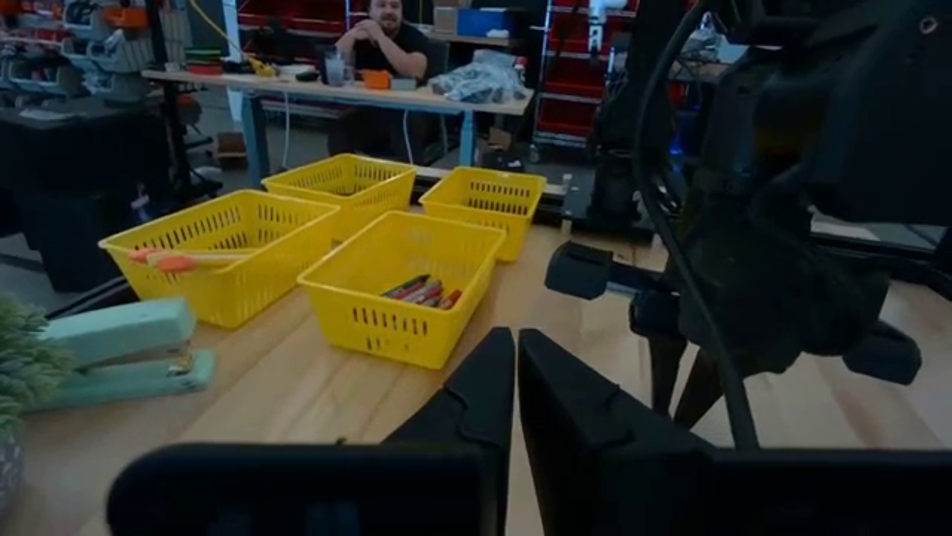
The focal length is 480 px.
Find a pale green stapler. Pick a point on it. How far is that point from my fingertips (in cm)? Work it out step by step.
Where the fingertips would meet: at (523, 356), depth ≈ 11.0 cm
Pale green stapler: at (124, 341), depth ≈ 27.3 cm
Ahead = object depth - fingertip depth = 27.3 - 11.0 = 16.3 cm
Right of the fingertips ≈ -21.3 cm
Down from the fingertips ≈ 2.0 cm
Total distance = √(ahead² + right² + down²) = √(16.3² + (-21.3)² + 2.0²) = 26.9 cm
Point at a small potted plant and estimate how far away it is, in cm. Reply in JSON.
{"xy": [34, 359], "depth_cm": 20.2}
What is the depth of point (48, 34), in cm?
221.7
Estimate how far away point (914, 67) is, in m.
0.143
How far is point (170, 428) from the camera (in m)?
0.270
